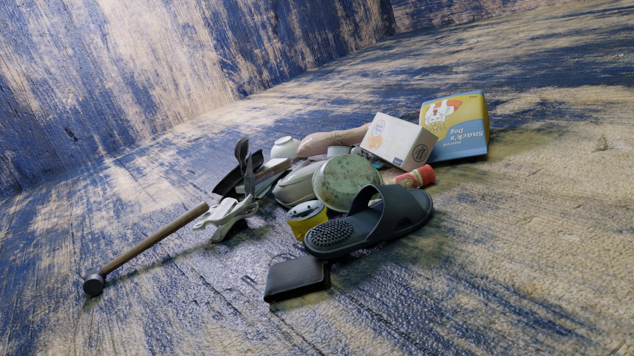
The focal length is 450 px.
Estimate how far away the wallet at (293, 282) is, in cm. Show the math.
Opposite edges: (265, 285), (329, 268)
True span ~ 11.4 cm
Apparent span = sqrt((329 - 265)**2 + (285 - 268)**2) = 66 px
Depth = focal length * true span / apparent span = 450 * 11.4 / 66 = 77.7 cm
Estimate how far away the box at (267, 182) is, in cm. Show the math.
Opposite edges: (242, 193), (287, 158)
True span ~ 16.2 cm
Apparent span = sqrt((287 - 242)**2 + (193 - 158)**2) = 57 px
Depth = focal length * true span / apparent span = 450 * 16.2 / 57 = 127.9 cm
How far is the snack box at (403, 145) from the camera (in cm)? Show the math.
Opposite edges: (369, 126), (428, 156)
True span ~ 16.0 cm
Apparent span = sqrt((428 - 369)**2 + (156 - 126)**2) = 66 px
Depth = focal length * true span / apparent span = 450 * 16.0 / 66 = 109.1 cm
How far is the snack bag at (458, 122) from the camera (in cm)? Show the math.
Opposite edges: (418, 124), (487, 111)
True span ~ 16.7 cm
Apparent span = sqrt((487 - 418)**2 + (124 - 111)**2) = 70 px
Depth = focal length * true span / apparent span = 450 * 16.7 / 70 = 107.4 cm
